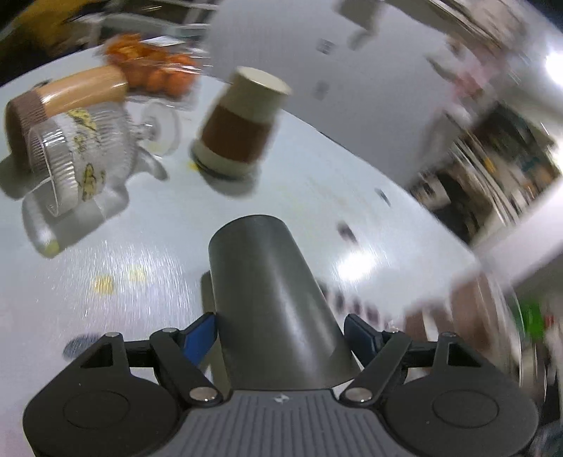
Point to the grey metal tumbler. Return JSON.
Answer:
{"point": [274, 299]}
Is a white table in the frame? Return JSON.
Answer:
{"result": true}
